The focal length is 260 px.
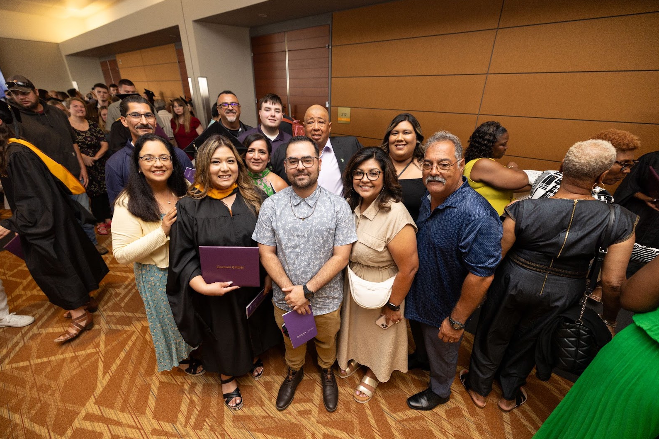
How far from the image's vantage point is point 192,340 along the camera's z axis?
5.64ft

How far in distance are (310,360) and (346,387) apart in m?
0.38

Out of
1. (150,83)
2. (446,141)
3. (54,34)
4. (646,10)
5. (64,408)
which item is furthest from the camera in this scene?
(54,34)

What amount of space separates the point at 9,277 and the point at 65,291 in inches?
73.6

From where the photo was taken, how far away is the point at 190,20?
489 centimetres

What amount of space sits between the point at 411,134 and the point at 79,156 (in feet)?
12.9

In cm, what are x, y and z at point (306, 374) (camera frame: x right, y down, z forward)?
(-19, 128, 217)

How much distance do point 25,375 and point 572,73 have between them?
18.8 feet

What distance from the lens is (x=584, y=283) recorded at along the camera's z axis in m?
1.51

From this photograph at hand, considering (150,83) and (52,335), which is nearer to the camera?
(52,335)

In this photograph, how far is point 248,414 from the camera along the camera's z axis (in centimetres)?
189

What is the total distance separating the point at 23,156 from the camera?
2.05m

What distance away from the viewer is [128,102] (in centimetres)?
235

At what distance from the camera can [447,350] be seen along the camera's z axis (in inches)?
67.8

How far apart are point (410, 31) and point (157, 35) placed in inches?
232

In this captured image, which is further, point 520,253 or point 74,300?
point 74,300

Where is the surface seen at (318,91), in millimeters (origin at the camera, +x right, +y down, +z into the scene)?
(-202, -2376, 4918)

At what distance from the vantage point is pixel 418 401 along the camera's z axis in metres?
1.92

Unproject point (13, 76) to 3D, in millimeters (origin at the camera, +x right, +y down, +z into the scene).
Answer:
(-2942, -1327, 2464)

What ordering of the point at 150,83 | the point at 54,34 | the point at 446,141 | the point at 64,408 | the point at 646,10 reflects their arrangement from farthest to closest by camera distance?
the point at 54,34
the point at 150,83
the point at 646,10
the point at 64,408
the point at 446,141

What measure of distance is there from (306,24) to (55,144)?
4.03 m

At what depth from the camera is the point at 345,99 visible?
4.59 metres

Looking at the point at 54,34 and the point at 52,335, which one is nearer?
the point at 52,335
